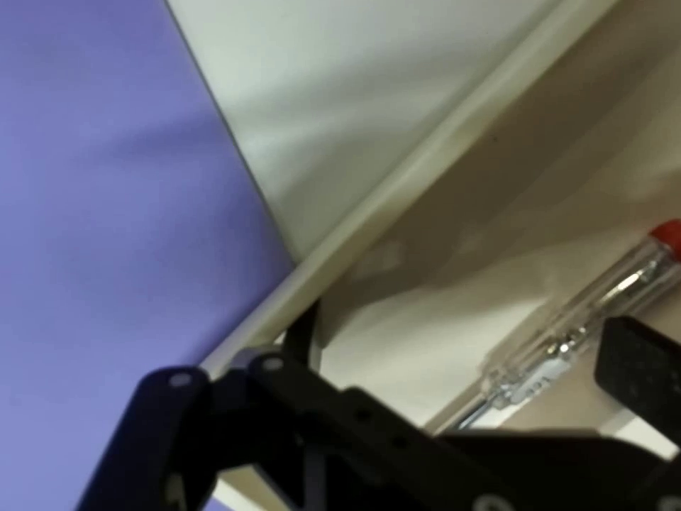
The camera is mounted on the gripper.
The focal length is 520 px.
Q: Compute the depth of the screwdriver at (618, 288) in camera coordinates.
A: About 6.1 inches
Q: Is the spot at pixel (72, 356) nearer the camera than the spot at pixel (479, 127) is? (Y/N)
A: N
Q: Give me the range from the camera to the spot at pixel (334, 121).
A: About 5.6 inches
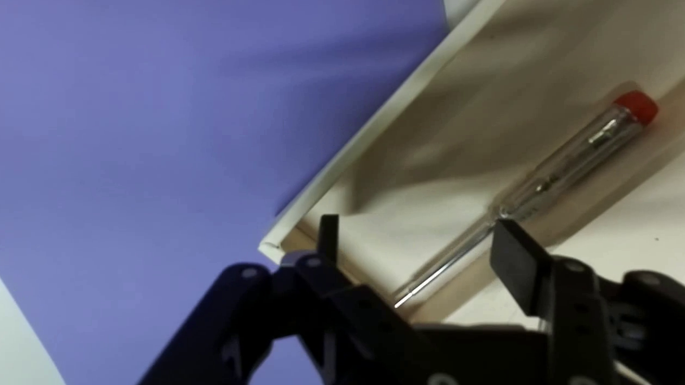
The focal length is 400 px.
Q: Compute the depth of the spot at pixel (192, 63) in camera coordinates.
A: About 6.9 inches
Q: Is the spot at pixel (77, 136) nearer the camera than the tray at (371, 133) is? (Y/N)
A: N
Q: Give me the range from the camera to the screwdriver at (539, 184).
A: About 7.1 inches
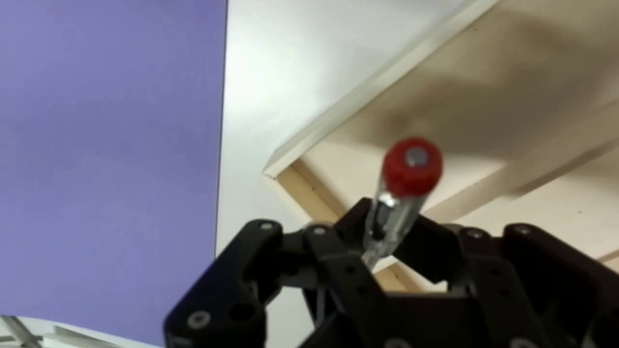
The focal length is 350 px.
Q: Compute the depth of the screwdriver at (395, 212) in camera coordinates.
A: About 4.4 inches
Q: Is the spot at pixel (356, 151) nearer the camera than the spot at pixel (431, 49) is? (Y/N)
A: N
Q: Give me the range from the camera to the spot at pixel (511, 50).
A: About 6.6 inches
